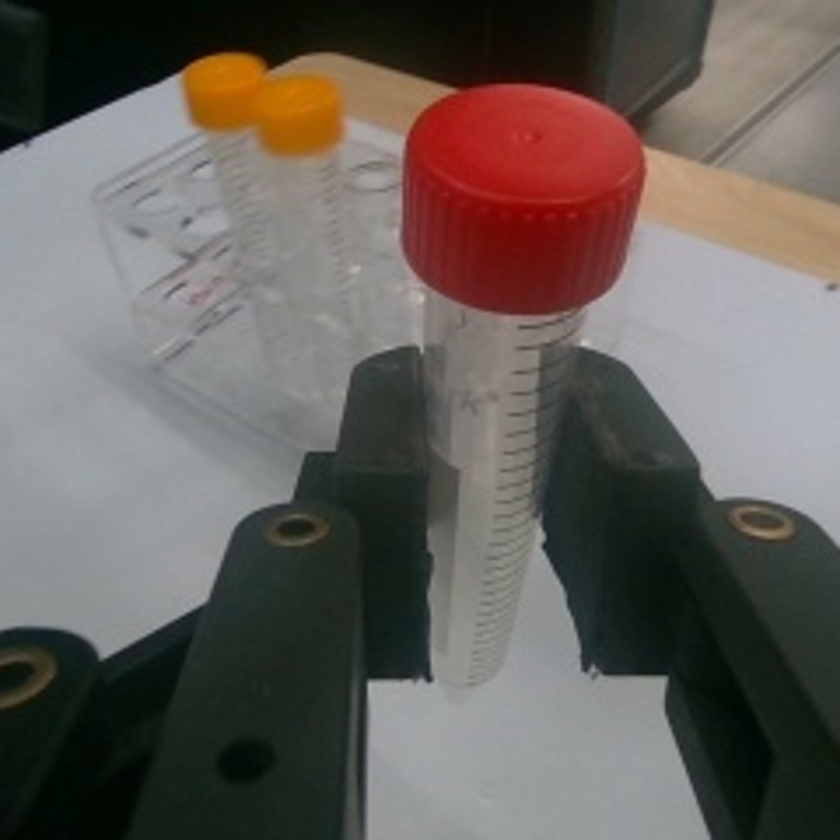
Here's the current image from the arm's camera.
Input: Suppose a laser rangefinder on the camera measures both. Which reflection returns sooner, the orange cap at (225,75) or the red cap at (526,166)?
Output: the red cap
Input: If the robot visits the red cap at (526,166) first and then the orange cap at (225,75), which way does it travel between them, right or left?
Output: left
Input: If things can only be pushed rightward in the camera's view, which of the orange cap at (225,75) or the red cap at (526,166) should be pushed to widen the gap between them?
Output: the red cap
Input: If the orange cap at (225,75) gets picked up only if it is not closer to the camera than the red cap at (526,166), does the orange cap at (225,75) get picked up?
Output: yes
